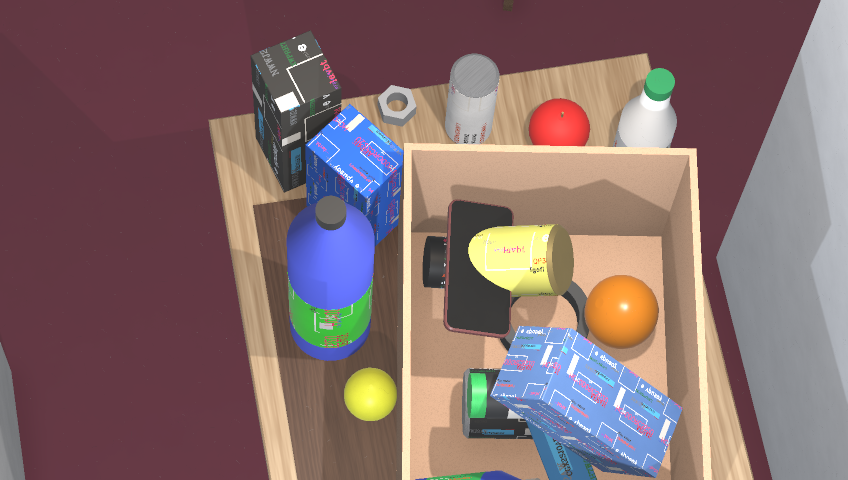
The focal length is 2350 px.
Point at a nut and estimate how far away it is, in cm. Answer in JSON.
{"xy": [400, 96], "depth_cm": 265.9}
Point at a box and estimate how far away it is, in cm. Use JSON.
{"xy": [586, 400], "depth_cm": 228.2}
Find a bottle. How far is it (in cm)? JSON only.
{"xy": [330, 278], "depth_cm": 232.7}
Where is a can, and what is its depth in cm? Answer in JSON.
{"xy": [525, 258], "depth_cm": 241.4}
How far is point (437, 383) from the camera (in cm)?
253.6
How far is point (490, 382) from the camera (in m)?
2.37
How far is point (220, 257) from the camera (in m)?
3.38
